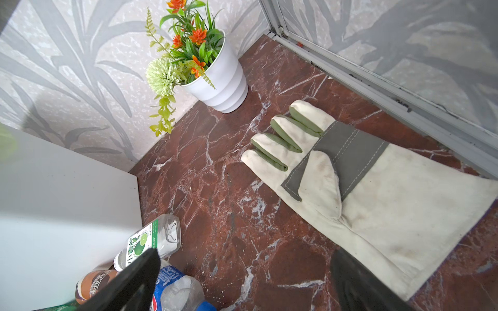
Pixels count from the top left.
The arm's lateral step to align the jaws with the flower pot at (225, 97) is 3.1 cm left.
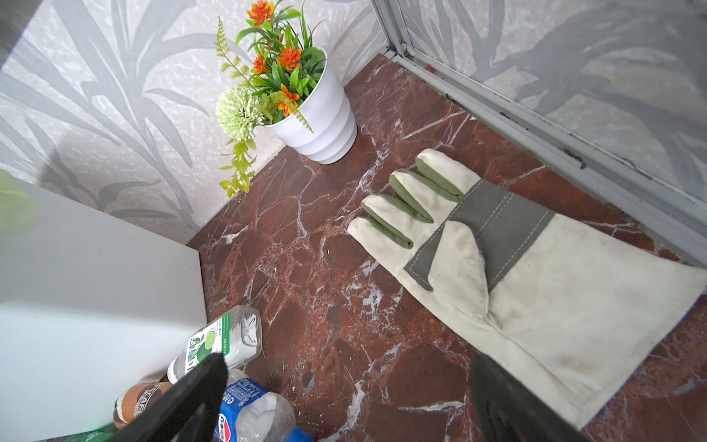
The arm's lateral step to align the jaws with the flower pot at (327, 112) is 1.8 cm left.
